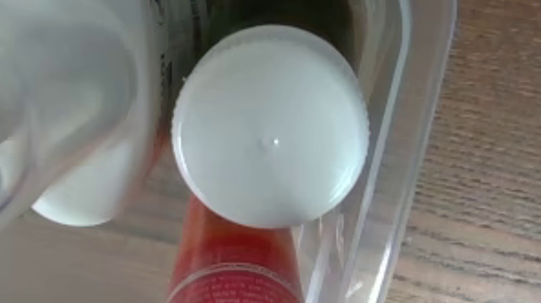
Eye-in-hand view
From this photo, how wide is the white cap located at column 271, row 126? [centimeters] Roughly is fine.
3 centimeters
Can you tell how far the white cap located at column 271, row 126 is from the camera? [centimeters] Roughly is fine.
9 centimeters
